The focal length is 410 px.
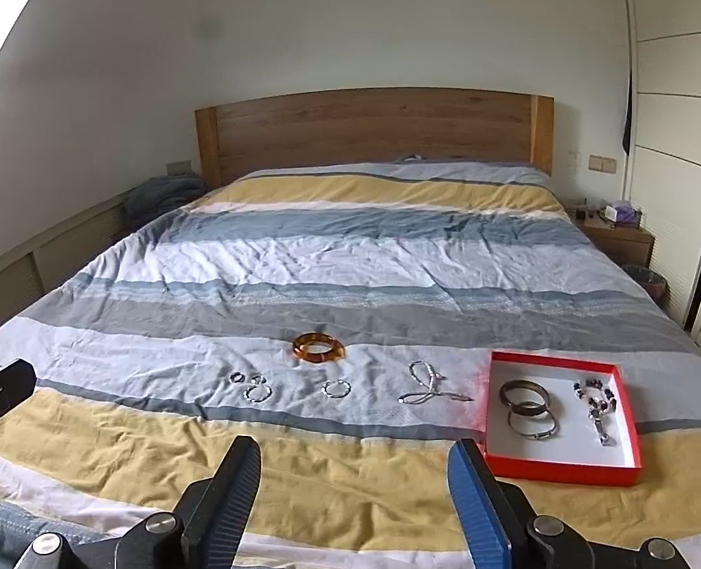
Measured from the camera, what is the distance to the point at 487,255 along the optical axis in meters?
1.07

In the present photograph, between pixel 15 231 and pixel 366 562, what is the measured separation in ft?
6.14

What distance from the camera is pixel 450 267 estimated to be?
992 millimetres

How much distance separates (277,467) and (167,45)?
2.40 metres

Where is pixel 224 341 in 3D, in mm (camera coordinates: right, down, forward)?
(-231, 100, 715)

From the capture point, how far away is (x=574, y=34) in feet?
5.28

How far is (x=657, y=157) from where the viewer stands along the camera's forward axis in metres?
1.51

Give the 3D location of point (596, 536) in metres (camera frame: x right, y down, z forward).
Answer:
(0.267, 0.259, 0.313)

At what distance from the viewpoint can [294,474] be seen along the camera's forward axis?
43.4cm

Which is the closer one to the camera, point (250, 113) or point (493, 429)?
point (493, 429)

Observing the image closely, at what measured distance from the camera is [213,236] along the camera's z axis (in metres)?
1.35

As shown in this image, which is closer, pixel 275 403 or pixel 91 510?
pixel 91 510

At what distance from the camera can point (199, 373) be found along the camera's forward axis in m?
0.62

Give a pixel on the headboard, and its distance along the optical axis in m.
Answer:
(372,134), 1.957 m

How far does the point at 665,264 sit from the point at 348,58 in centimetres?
183.6

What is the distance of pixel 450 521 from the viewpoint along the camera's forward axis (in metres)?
0.37

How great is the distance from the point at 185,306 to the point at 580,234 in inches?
48.92

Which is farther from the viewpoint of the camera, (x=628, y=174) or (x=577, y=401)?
(x=628, y=174)
